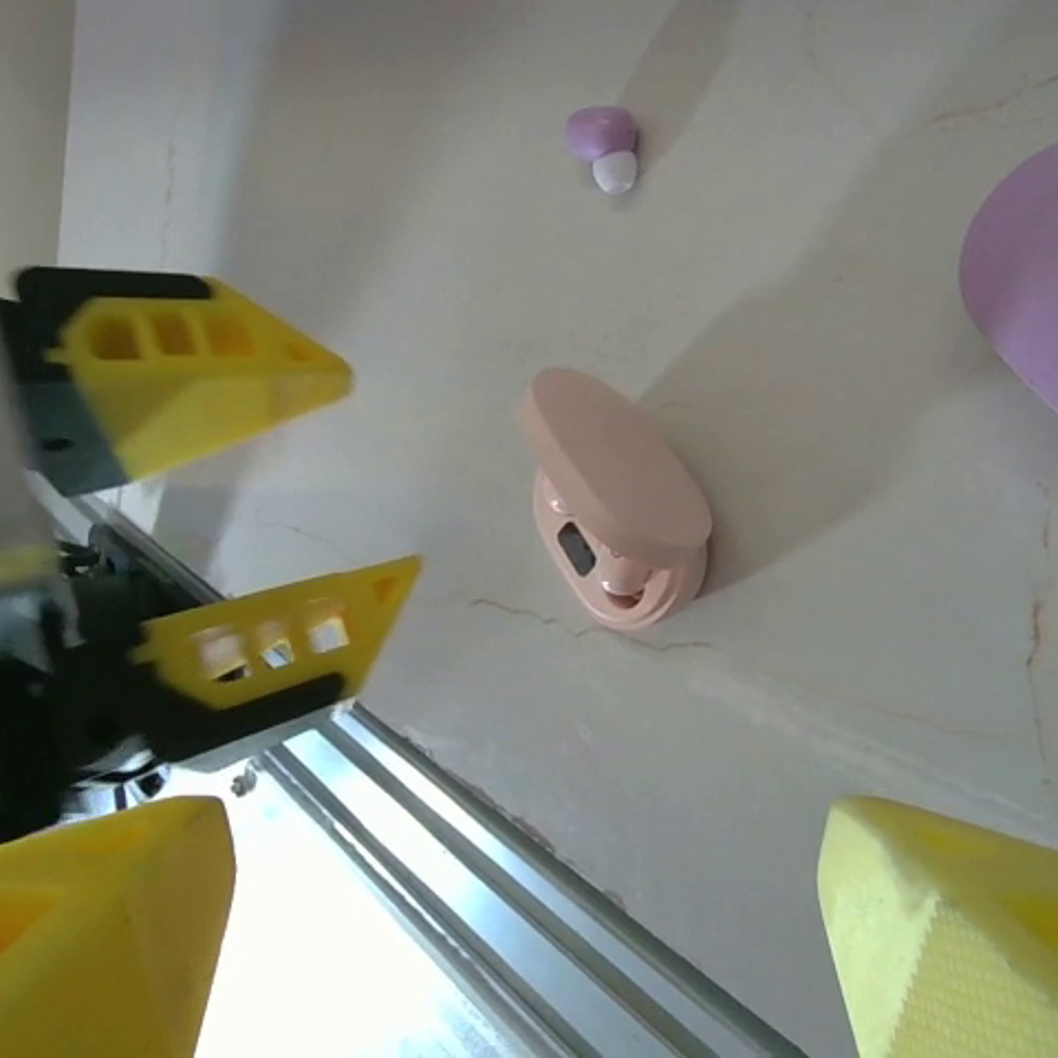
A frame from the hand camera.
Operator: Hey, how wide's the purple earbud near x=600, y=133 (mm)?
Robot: Looks like 18 mm.
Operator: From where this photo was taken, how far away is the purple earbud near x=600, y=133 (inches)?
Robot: It's 9.3 in away.
